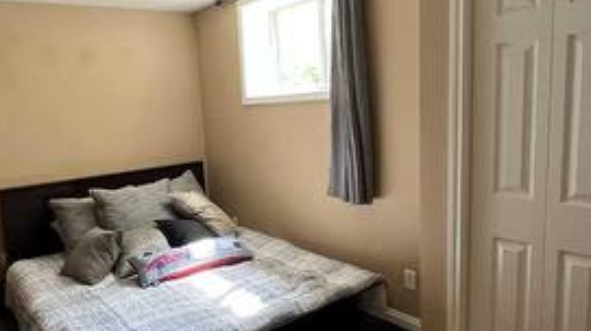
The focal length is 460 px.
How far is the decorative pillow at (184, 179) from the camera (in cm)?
375.1
